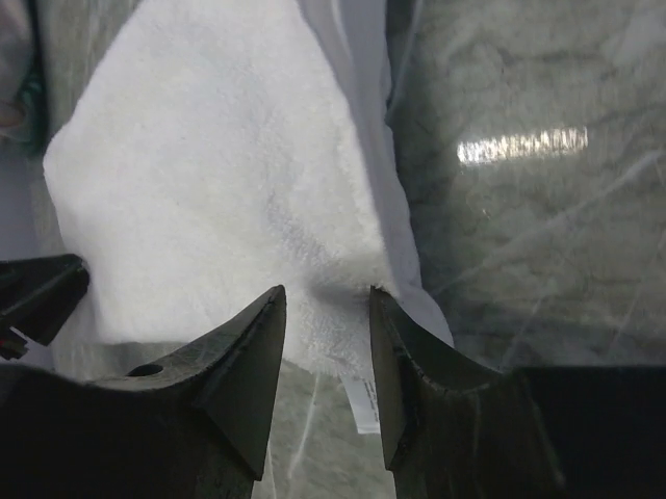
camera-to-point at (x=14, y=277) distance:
34.5 centimeters
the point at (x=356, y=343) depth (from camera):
16.4 centimeters
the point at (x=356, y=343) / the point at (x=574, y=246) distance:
8.7 centimeters
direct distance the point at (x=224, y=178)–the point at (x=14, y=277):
27.2 centimeters
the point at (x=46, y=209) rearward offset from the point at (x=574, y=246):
44.4 centimeters
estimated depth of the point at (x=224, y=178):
20.0 centimeters
